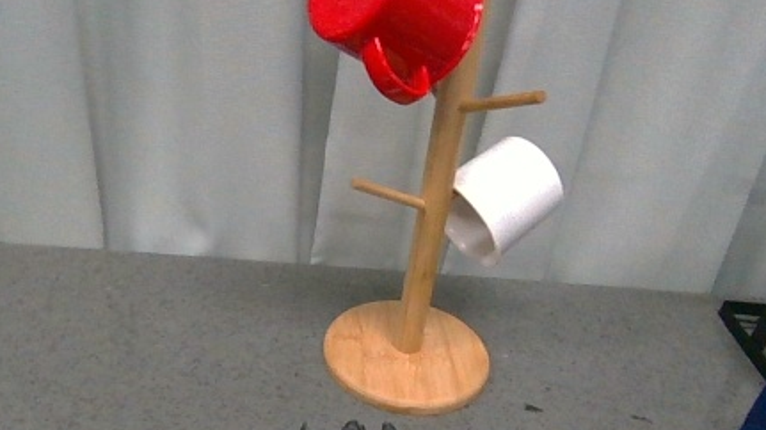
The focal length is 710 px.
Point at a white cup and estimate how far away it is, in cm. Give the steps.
Position in the image: (505, 191)
Opposite edges: (452, 239), (544, 154)
Size in pixels = √((544 − 452)² + (239 − 154)²) = 125 px
Physical size ≈ 9.0 cm
Distance from the camera = focal length × physical size ÷ size in pixels = 710 × 9.0 ÷ 125 = 51.1 cm
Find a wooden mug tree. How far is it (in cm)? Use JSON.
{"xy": [404, 356], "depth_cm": 55.1}
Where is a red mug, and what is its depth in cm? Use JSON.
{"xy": [398, 6], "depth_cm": 35.6}
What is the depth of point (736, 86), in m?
0.57
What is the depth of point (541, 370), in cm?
56.9
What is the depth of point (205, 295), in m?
0.62
